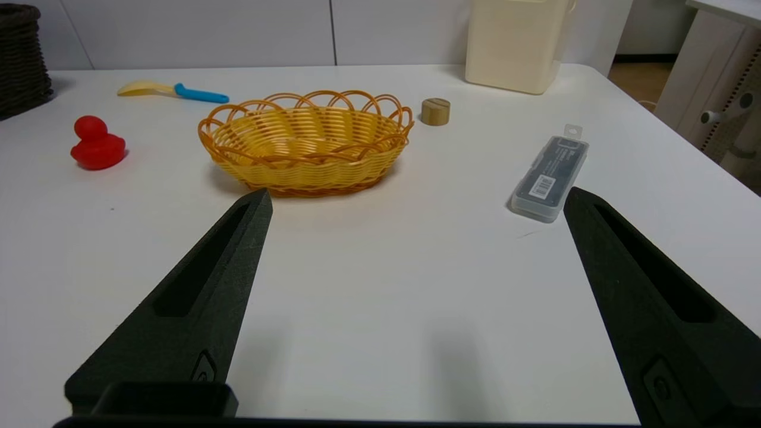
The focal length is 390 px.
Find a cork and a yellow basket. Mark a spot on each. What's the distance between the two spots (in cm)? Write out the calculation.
Cork: pixel (434, 116), depth: about 42.7 cm
Yellow basket: pixel (323, 141), depth: about 37.0 cm
Gap across the image: about 12.1 cm
Depth gap = 42.7 - 37.0 = 5.7 cm
Total distance = sqrt(gap across the image^2 + depth gap^2) = sqrt(12.1^2 + 5.7^2) = 13.4 cm
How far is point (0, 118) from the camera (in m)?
0.477
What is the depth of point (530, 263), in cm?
26.4
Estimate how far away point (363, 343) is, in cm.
21.7
